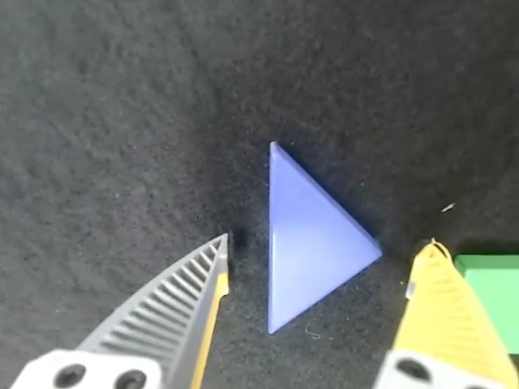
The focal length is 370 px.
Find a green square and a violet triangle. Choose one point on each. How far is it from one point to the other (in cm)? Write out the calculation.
Green square: at (495, 284), depth ≈ 10.9 cm
Violet triangle: at (307, 244), depth ≈ 11.7 cm
Offset across the image ≈ 5.5 cm
Depth offset = 11.7 − 10.9 = 0.8 cm
Straight-line distance = √(offset across the image² + depth offset²) = √(5.5² + 0.8²) = 5.6 cm
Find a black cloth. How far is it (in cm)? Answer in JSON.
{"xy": [121, 98], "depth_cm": 10.5}
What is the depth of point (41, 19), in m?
0.098
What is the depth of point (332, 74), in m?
0.099
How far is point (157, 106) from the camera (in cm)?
10.5
